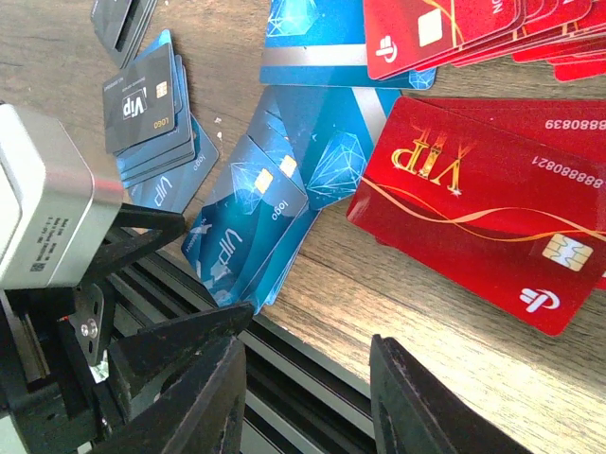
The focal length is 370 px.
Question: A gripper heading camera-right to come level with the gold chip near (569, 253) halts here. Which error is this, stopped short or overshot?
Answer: stopped short

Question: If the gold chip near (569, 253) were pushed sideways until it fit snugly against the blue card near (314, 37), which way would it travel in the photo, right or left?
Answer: left

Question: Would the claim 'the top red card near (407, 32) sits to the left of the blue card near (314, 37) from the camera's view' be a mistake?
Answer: yes

